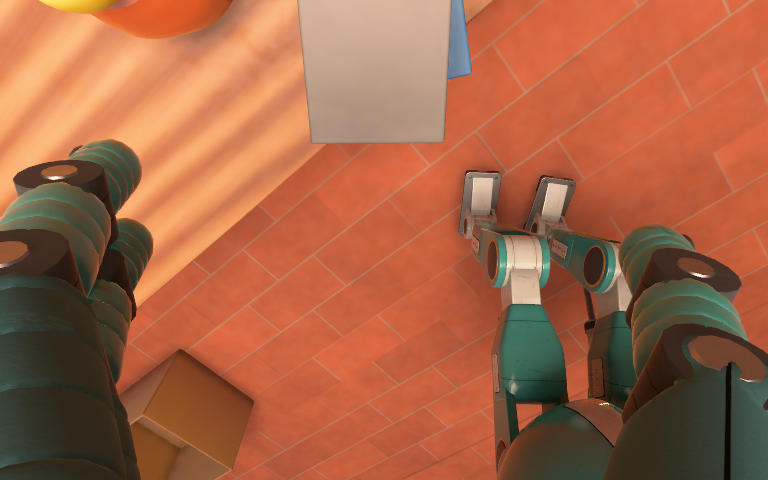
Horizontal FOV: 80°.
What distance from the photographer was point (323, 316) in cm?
152.3

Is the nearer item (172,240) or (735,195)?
(172,240)

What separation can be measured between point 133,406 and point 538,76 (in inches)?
61.28

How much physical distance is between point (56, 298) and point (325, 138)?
0.220m

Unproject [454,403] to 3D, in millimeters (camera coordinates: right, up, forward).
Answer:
(264, -612, 1720)

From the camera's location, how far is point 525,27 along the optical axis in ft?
3.525

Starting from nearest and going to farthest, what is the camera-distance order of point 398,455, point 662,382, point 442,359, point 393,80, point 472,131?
1. point 662,382
2. point 393,80
3. point 472,131
4. point 442,359
5. point 398,455

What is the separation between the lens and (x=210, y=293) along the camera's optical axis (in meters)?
1.484

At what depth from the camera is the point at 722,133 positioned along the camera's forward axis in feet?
3.905

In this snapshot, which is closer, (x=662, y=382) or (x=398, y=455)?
(x=662, y=382)

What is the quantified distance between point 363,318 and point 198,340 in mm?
583

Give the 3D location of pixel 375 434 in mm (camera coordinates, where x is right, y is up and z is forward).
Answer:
(-34, -770, 1819)

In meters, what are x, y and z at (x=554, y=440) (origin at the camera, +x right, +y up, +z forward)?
(0.211, -0.249, 0.570)

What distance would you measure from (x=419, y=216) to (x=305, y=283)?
42.7cm

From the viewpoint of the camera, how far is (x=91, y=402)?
0.052 metres

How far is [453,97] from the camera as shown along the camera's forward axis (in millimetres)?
1158

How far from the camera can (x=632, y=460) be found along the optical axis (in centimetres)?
6.4

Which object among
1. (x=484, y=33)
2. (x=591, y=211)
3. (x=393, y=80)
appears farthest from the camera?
(x=591, y=211)

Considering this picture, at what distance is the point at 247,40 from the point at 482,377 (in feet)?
4.975

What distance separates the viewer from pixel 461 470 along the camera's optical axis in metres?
1.923

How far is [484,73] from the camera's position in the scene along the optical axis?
1.128 metres

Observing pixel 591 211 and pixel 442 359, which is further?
pixel 442 359

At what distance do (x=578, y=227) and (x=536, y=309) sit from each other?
612 mm
